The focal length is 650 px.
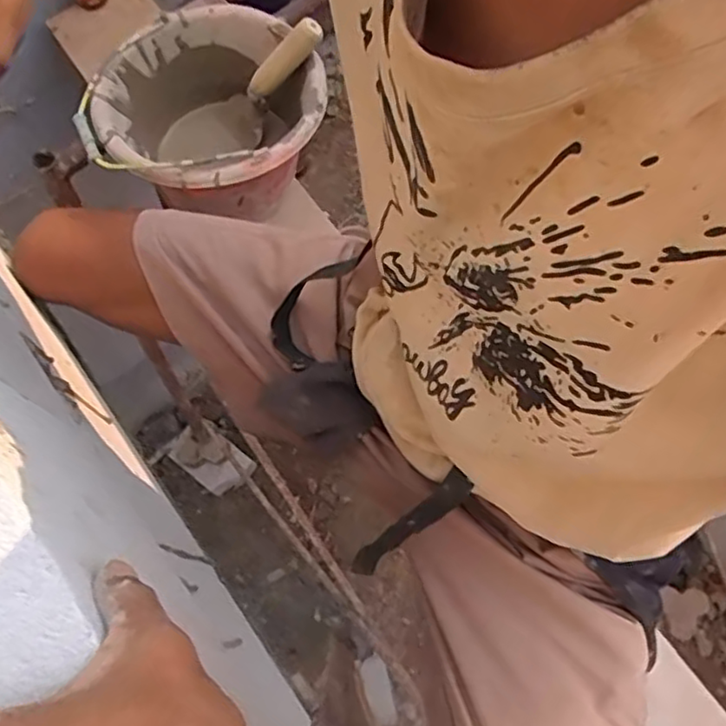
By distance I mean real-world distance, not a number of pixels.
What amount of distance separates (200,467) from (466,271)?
2283mm

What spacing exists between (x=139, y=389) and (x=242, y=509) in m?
0.667

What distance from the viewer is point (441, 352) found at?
39.0 cm

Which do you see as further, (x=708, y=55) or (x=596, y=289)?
(x=596, y=289)

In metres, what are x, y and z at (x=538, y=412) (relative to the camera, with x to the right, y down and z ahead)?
(0.075, 0.021, 0.278)

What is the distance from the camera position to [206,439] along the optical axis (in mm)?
2474

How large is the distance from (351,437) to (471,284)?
0.860ft

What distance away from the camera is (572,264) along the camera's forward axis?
0.233 m

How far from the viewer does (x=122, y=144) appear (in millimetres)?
814

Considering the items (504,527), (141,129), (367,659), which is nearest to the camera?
(504,527)

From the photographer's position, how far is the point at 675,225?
194mm

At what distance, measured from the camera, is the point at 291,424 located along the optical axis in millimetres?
563

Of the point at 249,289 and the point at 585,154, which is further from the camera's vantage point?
the point at 249,289

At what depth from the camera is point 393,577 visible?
243.4 centimetres

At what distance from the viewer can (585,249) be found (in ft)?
0.738

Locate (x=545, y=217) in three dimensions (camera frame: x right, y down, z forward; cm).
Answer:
(6.5, -5.2, 23.2)

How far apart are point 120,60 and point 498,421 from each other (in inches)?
30.20

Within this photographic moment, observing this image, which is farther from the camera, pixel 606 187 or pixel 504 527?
pixel 504 527

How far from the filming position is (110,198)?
3.852 feet

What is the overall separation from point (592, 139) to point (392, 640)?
91.71 inches

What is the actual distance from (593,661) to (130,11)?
3.974ft

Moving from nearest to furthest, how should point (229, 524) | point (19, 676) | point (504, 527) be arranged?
1. point (19, 676)
2. point (504, 527)
3. point (229, 524)

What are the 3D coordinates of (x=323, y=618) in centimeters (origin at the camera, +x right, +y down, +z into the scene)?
(-14.9, 96.5, 246.8)
